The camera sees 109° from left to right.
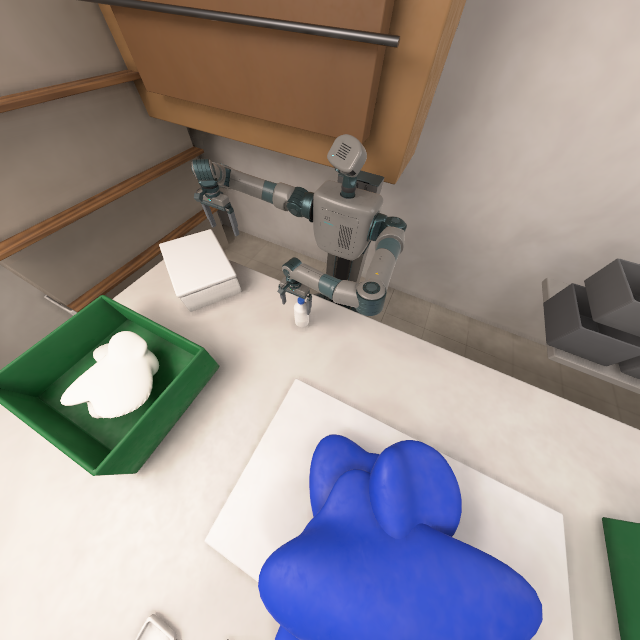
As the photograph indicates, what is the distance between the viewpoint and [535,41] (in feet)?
3.249

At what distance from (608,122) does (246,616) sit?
2.440m

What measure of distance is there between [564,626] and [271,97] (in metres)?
2.171

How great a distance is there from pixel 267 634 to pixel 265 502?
12.03 inches

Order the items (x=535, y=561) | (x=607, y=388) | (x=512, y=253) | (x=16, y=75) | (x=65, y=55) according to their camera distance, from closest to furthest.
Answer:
(x=535, y=561), (x=16, y=75), (x=65, y=55), (x=512, y=253), (x=607, y=388)

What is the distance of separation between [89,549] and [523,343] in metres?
3.070

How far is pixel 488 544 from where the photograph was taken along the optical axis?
2.514 feet

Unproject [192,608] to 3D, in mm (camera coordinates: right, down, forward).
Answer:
(-382, 865, 674)

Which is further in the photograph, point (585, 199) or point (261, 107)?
point (585, 199)

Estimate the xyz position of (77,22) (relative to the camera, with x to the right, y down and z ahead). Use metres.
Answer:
(-1.187, -1.456, 1.101)

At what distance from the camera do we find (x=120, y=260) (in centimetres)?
168.6

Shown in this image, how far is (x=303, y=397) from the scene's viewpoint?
39.46 inches

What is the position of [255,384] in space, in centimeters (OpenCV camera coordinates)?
(-29.9, 29.9, 104.2)

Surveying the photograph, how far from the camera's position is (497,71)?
1093 millimetres

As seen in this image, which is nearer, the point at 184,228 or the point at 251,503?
the point at 251,503

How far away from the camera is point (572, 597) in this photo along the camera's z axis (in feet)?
2.363

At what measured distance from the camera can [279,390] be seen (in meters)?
1.032

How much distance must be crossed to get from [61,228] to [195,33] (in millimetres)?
1201

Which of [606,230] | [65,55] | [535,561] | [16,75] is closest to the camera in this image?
[535,561]

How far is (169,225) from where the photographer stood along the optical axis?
1.919m

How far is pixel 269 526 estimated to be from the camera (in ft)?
2.516

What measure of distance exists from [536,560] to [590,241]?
5.760 feet

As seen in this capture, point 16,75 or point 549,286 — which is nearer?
point 16,75
